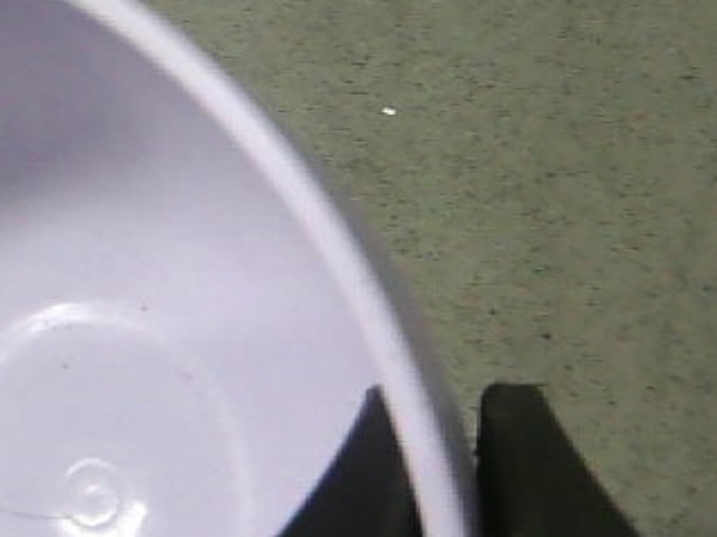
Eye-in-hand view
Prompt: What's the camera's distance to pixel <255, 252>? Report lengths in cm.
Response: ~14.5 cm.

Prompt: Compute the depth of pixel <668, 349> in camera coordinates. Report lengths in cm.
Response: ~46.5 cm.

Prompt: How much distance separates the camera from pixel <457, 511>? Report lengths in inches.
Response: ~3.8 in.

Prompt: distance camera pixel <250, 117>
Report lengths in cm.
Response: ~10.6 cm.

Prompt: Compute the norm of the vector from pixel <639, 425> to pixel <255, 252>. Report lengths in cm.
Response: ~33.3 cm.

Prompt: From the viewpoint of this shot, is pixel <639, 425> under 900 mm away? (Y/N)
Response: Y.

